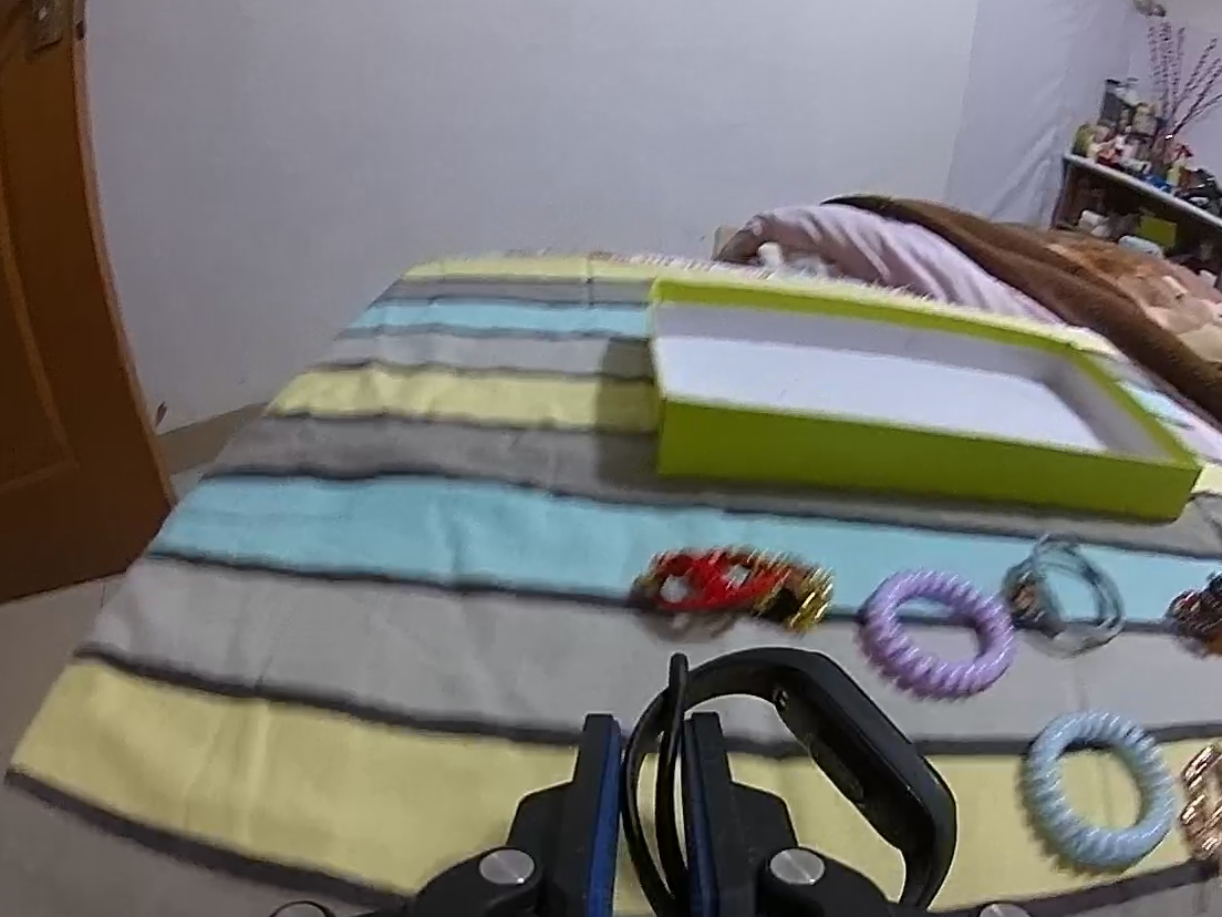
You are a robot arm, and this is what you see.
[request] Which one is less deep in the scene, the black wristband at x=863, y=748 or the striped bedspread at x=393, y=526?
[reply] black wristband
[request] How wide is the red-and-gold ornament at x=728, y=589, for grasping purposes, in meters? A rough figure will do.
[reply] 0.02
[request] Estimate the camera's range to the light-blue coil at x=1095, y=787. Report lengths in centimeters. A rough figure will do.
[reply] 16
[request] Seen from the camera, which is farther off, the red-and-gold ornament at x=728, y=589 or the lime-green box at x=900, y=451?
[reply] lime-green box
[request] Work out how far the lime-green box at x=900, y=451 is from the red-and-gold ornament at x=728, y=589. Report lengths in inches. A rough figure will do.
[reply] 4
